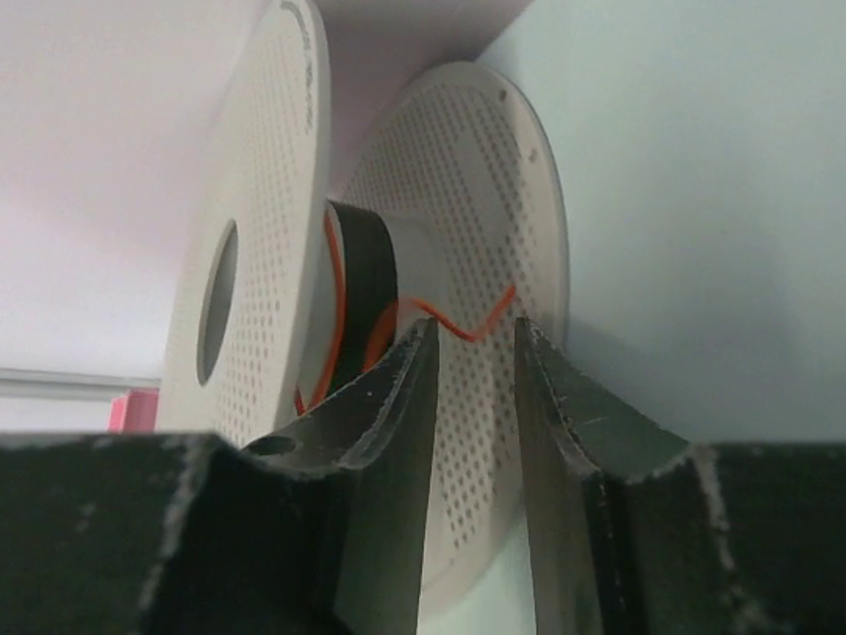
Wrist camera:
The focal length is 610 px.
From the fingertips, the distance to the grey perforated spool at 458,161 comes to 81 millimetres.
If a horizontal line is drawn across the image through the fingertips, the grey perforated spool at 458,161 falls above it.
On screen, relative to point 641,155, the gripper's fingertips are lower.
